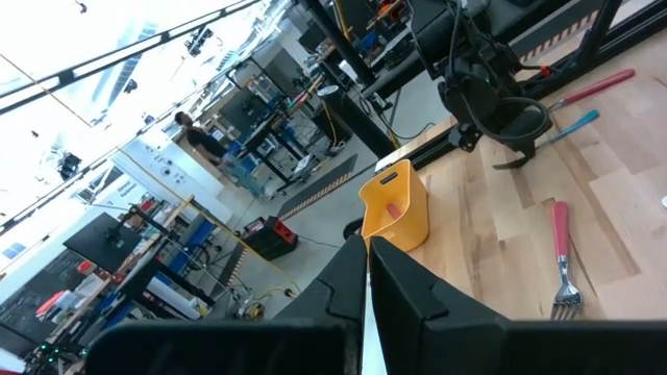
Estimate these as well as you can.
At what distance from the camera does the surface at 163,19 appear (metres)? Close to 3.917 metres.
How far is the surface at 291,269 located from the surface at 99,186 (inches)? ~128.1 inches
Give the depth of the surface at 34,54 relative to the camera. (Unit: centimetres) The camera is 297.4 centimetres from the surface at 34,54.
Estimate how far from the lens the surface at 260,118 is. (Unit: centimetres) It's 464.7 centimetres away.
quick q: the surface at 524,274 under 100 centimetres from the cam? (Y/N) Y
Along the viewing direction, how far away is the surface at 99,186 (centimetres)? I'd estimate 454.2 centimetres.
